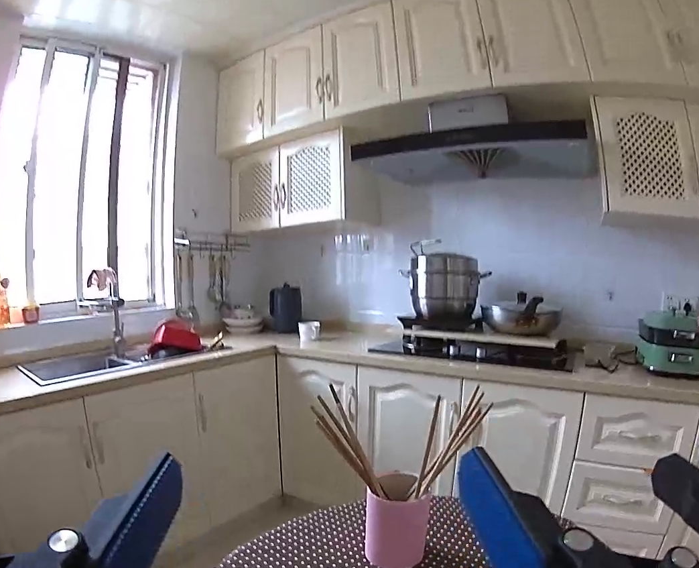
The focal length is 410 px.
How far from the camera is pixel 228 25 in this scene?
5.703ft

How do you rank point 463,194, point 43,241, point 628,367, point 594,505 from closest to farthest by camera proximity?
point 594,505 < point 628,367 < point 43,241 < point 463,194

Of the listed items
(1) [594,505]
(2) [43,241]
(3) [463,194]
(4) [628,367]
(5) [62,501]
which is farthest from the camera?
(3) [463,194]

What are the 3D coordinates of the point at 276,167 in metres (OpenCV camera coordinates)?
(-0.365, -0.610, 2.060)

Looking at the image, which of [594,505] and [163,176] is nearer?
[594,505]

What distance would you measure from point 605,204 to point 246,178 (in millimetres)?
1755

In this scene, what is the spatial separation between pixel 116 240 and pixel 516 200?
1.832m

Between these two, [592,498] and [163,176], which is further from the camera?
[163,176]

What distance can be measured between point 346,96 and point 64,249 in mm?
1407

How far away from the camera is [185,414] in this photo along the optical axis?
1308 millimetres

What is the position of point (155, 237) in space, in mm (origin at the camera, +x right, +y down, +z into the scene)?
(-976, -261, 1936)

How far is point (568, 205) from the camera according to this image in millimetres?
1590

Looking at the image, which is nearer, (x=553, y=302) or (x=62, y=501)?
(x=62, y=501)

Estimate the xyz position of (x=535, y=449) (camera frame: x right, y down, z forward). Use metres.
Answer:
(0.599, 0.498, 1.138)

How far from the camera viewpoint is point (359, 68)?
1635mm

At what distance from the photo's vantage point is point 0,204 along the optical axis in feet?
4.088

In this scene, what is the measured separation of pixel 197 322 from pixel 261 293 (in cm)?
47.2

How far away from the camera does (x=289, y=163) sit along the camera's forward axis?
2017 millimetres

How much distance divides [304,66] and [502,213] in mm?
1139

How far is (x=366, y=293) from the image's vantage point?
2156 millimetres

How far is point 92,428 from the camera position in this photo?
1.004 m

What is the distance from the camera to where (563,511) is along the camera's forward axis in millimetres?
1068

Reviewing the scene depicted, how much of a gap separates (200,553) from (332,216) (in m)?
1.544
